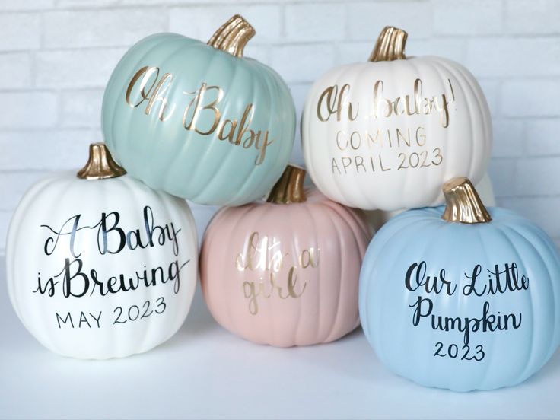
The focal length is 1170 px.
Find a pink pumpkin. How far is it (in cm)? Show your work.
Location: (285, 266)
Opposite edges: (211, 310), (364, 219)
Size in the image = √((364 - 211)² + (310 - 219)²) = 178 px
Physical size ≈ 17.0 cm
Distance = focal length × physical size / size in the image = 1170 × 17.0 / 178 = 111.7 cm
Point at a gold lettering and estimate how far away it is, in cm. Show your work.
Location: (271, 269)
Opposite edges: (238, 269), (318, 264)
Size in the image = √((318 - 238)² + (269 - 264)²) = 80 px
Physical size ≈ 7.5 cm
Distance = focal length × physical size / size in the image = 1170 × 7.5 / 80 = 109.7 cm
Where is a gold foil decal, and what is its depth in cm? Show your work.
Location: (196, 109)
Opposite edges: (131, 81), (271, 143)
Size in the image = √((271 - 131)² + (143 - 81)²) = 153 px
Physical size ≈ 13.6 cm
Distance = focal length × physical size / size in the image = 1170 × 13.6 / 153 = 104.0 cm
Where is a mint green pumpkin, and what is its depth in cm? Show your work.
Location: (199, 116)
Opposite edges: (109, 80), (289, 154)
Size in the image = √((289 - 109)² + (154 - 80)²) = 195 px
Physical size ≈ 17.5 cm
Distance = focal length × physical size / size in the image = 1170 × 17.5 / 195 = 105.0 cm
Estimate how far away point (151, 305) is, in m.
1.081
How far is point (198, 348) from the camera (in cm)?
113.9
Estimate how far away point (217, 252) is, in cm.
112.5
